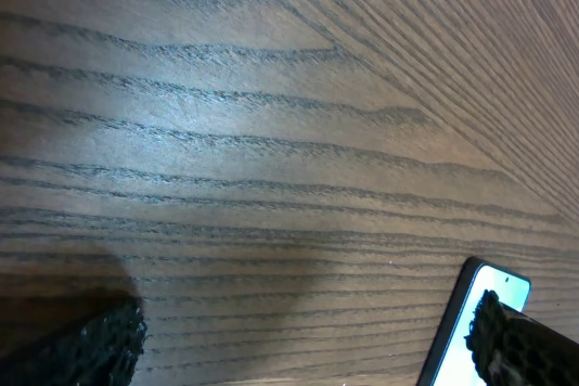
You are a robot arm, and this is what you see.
How far must I translate sideways so my jaws align with the phone? No need to be exact. -> right by 8 centimetres
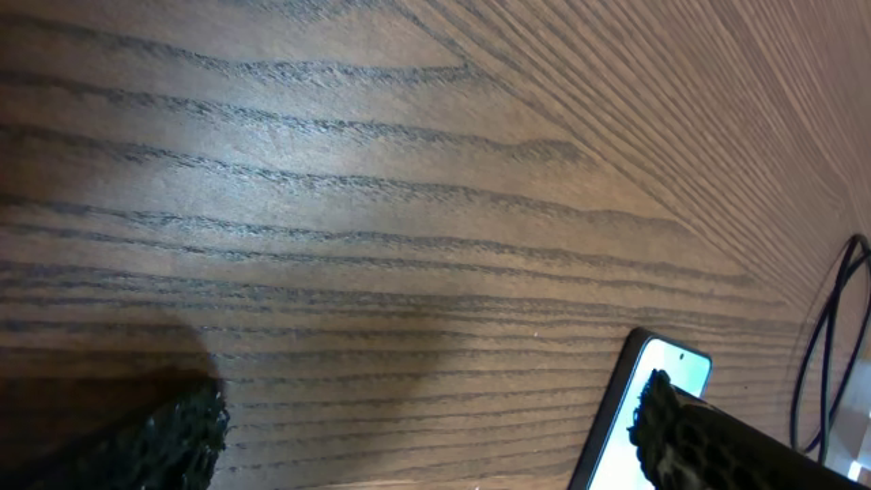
How far must I translate sideways so my jaws align with the phone? No need to be exact. -> right by 8 centimetres
